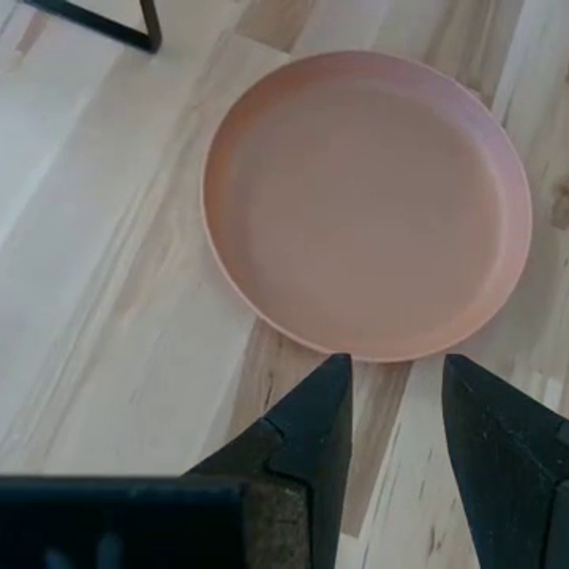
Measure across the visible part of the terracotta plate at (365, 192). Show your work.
Actual size ≈ 18.9 cm
Opposite edges: (204, 172), (528, 239)
Size in the image = √((528 - 204)² + (239 - 172)²) = 331 px
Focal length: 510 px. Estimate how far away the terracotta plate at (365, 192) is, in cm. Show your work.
Distance from the camera = focal length · actual size / size in the image = 510 · 18.9 / 331 = 29.1 cm
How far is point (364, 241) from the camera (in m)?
0.298
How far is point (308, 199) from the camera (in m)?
0.299
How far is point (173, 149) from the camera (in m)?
0.293
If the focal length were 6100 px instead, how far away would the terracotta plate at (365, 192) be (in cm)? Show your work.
Distance from the camera = focal length · actual size / size in the image = 6100 · 18.9 / 331 = 348.3 cm
